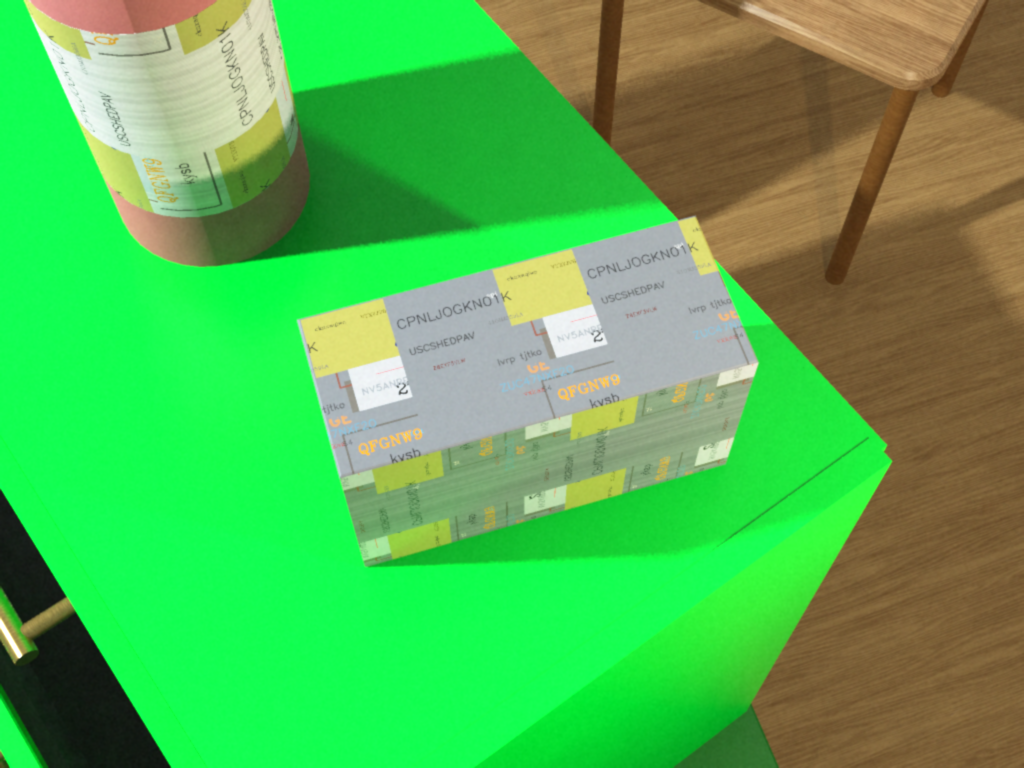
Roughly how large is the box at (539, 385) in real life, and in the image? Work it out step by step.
Actual size ~ 15.3 cm
Edges: (330, 443), (744, 330)
Apparent size = sqrt((744 - 330)**2 + (443 - 330)**2) = 429 px
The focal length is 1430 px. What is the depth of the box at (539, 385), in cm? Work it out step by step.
Depth = focal length * actual size / apparent size = 1430 * 15.3 / 429 = 51.0 cm
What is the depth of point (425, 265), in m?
0.637
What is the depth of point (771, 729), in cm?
173.2
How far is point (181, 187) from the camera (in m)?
0.582
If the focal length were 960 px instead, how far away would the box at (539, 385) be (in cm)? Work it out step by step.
Depth = focal length * actual size / apparent size = 960 * 15.3 / 429 = 34.2 cm
